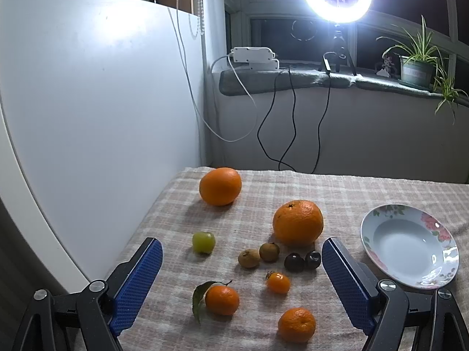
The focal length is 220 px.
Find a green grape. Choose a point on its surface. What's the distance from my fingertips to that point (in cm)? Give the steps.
Where the fingertips would meet: at (241, 236), depth ≈ 13.1 cm
Green grape: at (203, 241), depth ≈ 30.4 cm
Ahead = object depth - fingertip depth = 30.4 - 13.1 = 17.3 cm
Right of the fingertips ≈ -5.3 cm
Down from the fingertips ≈ 5.5 cm
Distance = sqrt(ahead^2 + right^2 + down^2) = sqrt(17.3^2 + (-5.3)^2 + 5.5^2) = 18.9 cm
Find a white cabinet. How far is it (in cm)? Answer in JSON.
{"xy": [82, 118], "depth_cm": 23.3}
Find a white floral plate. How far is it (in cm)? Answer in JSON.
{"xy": [409, 246], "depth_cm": 27.0}
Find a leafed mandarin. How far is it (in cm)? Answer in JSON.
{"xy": [221, 299], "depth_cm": 21.4}
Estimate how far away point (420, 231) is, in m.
0.280
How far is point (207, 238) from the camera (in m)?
0.308
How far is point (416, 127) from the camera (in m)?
0.612
